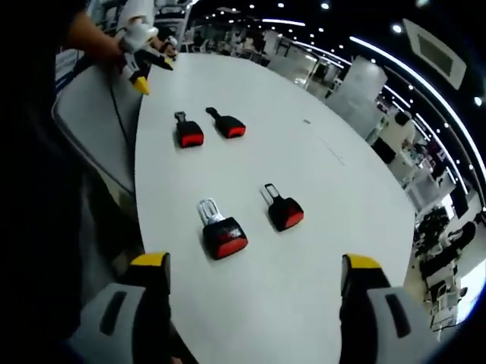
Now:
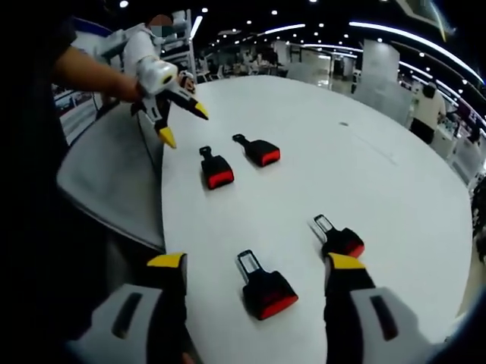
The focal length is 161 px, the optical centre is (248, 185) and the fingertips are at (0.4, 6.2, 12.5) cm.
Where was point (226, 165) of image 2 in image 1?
[198, 129]
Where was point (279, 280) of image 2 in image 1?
[233, 225]
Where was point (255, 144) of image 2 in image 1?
[225, 119]
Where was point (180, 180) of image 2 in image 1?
[154, 136]
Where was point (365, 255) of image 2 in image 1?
[303, 222]
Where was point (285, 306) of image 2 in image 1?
[236, 248]
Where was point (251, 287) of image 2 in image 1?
[209, 229]
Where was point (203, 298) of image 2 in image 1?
[166, 237]
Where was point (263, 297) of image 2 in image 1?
[219, 239]
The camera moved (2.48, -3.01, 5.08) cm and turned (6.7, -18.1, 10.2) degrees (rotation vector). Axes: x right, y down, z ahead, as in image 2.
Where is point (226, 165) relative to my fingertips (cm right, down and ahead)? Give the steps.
Same point in image 1: (198, 129)
Lens distortion: too large to triangulate
Depth ≈ 28.9 cm
Right of the camera = (x − centre x) × depth / focal length = (226 − 248) × 28.9 / 161 = -3.9 cm
Down from the camera = (y − centre y) × depth / focal length = (165 − 185) × 28.9 / 161 = -3.6 cm
From the fingertips = (right, down, depth) − fingertips = (-3.9, -3.6, 28.9) − (0.4, 6.2, 12.5) = (-4.3, -9.8, 16.4) cm
Is that point where the fingertips would close? no
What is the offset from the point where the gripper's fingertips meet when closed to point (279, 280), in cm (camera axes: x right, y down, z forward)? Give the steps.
Same point in image 1: (233, 225)
Lens distortion: too large to triangulate
Depth ≈ 14.7 cm
Right of the camera ≈ 3.3 cm
Down from the camera ≈ 10.0 cm
From the fingertips = (right, down, depth) − fingertips = (3.3, 10.0, 14.7) − (0.4, 6.2, 12.5) = (2.9, 3.8, 2.2) cm
Is that point where the fingertips would close? no
